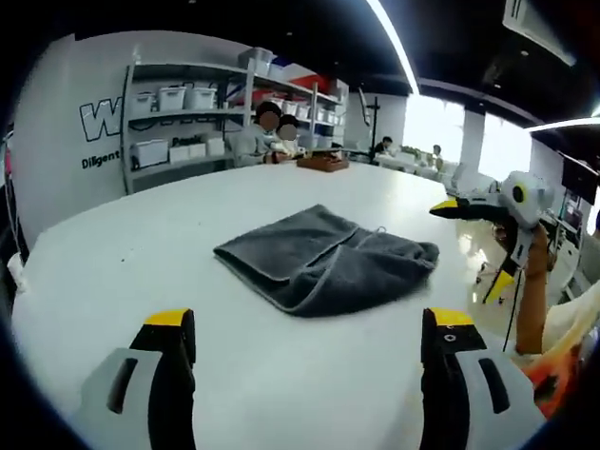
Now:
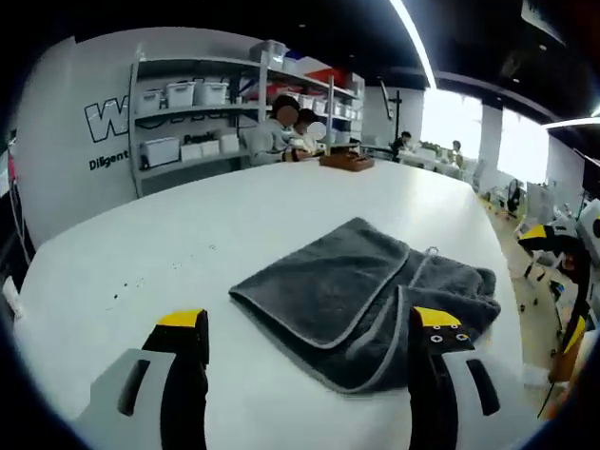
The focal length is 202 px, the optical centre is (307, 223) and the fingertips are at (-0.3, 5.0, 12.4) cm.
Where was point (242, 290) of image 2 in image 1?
[224, 247]
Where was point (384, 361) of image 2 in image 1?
[316, 286]
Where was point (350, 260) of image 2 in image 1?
[306, 232]
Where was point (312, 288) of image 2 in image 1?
[274, 247]
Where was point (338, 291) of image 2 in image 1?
[293, 250]
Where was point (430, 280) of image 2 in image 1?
[371, 246]
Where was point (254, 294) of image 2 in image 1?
[232, 249]
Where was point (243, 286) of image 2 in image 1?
[224, 246]
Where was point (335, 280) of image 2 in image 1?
[292, 243]
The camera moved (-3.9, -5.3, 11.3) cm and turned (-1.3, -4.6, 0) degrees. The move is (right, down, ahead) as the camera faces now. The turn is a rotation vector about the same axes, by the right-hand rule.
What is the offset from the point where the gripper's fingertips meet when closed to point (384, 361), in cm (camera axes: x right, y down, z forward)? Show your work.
Match in image 1: (316, 286)
Lens distortion: too large to triangulate
Estimated depth ≈ 15.0 cm
Right of the camera ≈ 7.4 cm
Down from the camera ≈ 13.3 cm
From the fingertips = (right, down, depth) - fingertips = (7.4, 13.3, 15.0) - (-0.3, 5.0, 12.4) = (7.7, 8.3, 2.6) cm
Between the fingers? no
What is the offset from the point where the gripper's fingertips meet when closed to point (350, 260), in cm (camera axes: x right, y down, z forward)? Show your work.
Match in image 1: (306, 232)
Lens distortion: small
Corrected for the turn = (306, 232) rotated by (1.3, 4.6, 0) degrees = (322, 227)
Parallax in y = 227 - 260 = -33 px
Pixels from centre = 227 - 223 = 4 px
Depth = (focal length × move down - pixels from centre × move ahead) / parallax = (202 × (-5.3) - 4 × 11.3) / (-33) = (-1070.6 - 45.2) / (-33) = -1115.8 / (-33) = 33.8 cm
Right of the camera ≈ 7.4 cm
Down from the camera ≈ 6.3 cm
From the fingertips = (right, down, depth) - fingertips = (7.4, 6.3, 33.8) - (-0.3, 5.0, 12.4) = (7.7, 1.3, 21.4) cm
Between the fingers? no
